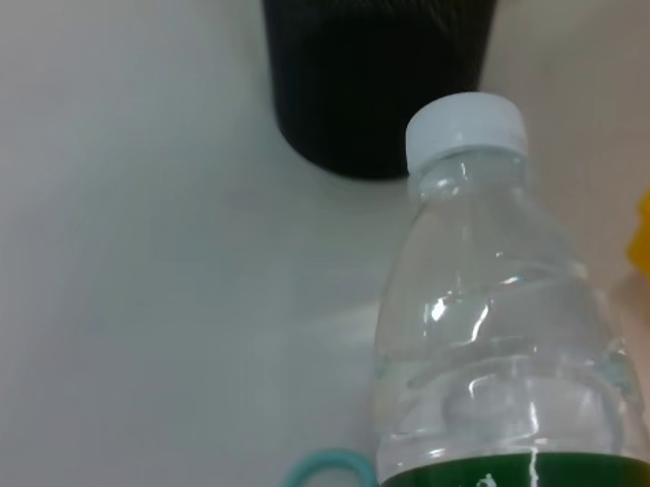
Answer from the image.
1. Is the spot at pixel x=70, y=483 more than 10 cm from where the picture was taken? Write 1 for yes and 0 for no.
1
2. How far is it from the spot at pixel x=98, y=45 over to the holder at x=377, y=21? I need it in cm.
Roughly 15.2 cm.
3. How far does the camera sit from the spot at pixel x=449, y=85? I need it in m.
The spot at pixel x=449, y=85 sits about 0.272 m away.
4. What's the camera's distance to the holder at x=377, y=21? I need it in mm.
Around 240 mm.
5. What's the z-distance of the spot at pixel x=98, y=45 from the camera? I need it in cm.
Approximately 34.4 cm.
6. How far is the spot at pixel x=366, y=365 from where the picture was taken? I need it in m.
It's about 0.272 m away.
